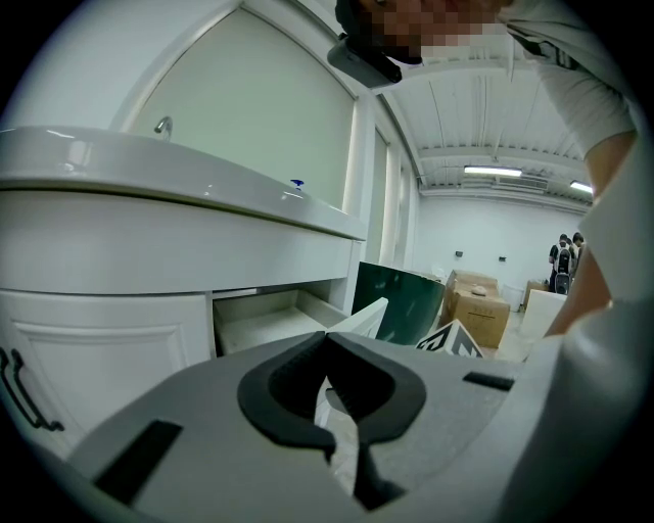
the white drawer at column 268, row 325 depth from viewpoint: 34 cm
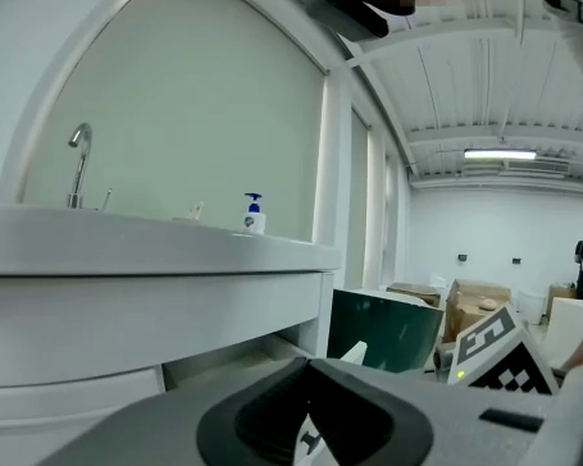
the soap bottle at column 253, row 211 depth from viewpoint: 54 cm
